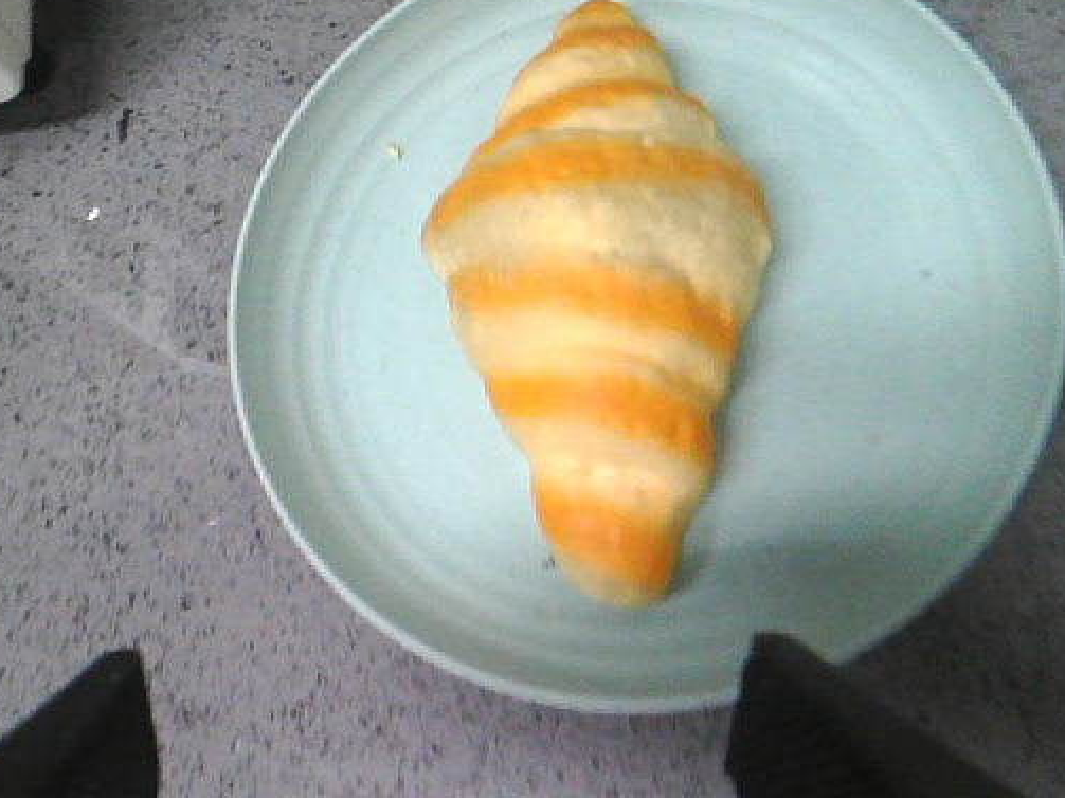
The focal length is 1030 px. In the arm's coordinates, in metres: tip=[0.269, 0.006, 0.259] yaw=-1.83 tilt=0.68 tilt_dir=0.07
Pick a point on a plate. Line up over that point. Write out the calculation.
Plate: pixel (883, 422)
Where the gripper would land: (607, 724)
Offset right in the picture ≈ 0.072 m
Offset up in the picture ≈ 0.069 m
Picture right, in the arm's axes = (cos(yaw), sin(yaw)) = (cos(-1.83), sin(-1.83)) = (-0.256, -0.967)
Picture up, in the arm's axes = (-sin(yaw), cos(yaw)) = (0.967, -0.256)
Move = offset right × picture right + offset up × picture up = 0.072 × (-0.256, -0.967) + 0.069 × (0.967, -0.256) = (0.048, -0.087) m
Goal = tip + move = (0.269, 0.006) + (0.048, -0.087) = (0.317, -0.081) m
Length of the move = √(0.048² + (-0.087)²) = 0.099 m
Lined up to begin with (within 0.02 m)? 0.099 ≥ 0.02, so no
